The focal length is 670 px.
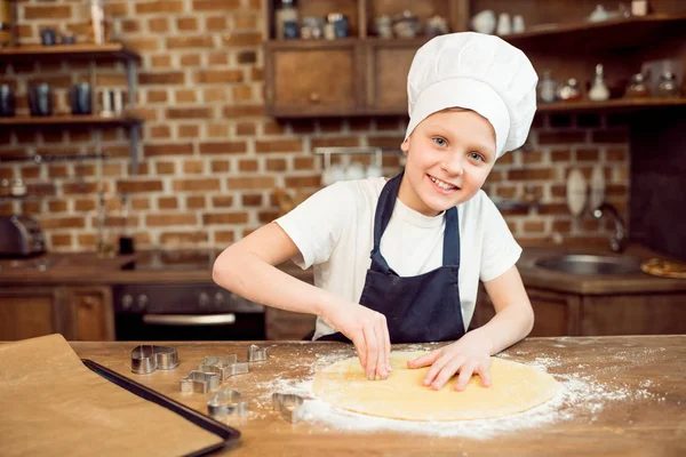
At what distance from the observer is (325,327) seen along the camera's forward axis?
158cm

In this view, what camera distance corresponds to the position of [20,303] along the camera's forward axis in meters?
2.65

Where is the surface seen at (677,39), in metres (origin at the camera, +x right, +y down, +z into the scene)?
(1.30, -0.73, 2.61)

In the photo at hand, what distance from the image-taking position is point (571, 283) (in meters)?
2.31

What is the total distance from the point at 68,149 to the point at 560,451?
2896 mm

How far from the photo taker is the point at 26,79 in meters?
3.15

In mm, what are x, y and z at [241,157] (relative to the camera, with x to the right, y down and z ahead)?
(-477, -337, 3174)

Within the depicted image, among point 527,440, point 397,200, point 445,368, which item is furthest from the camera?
point 397,200

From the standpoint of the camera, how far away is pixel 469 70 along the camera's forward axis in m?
1.35

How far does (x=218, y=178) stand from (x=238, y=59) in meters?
0.56

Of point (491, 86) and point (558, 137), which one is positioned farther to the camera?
point (558, 137)

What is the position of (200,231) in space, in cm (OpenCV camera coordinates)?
(-68, 1, 321)

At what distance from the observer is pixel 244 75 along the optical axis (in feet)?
10.2

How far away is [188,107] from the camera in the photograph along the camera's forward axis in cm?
314

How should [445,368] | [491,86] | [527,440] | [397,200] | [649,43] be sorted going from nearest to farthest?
1. [527,440]
2. [445,368]
3. [491,86]
4. [397,200]
5. [649,43]

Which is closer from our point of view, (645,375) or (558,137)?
(645,375)

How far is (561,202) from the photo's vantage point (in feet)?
10.3

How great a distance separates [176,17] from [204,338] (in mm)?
1485

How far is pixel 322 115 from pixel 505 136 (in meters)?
1.66

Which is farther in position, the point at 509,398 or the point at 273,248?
the point at 273,248

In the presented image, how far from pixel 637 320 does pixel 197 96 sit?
209 centimetres

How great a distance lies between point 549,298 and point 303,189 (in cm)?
128

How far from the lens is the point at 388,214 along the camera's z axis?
5.24 feet
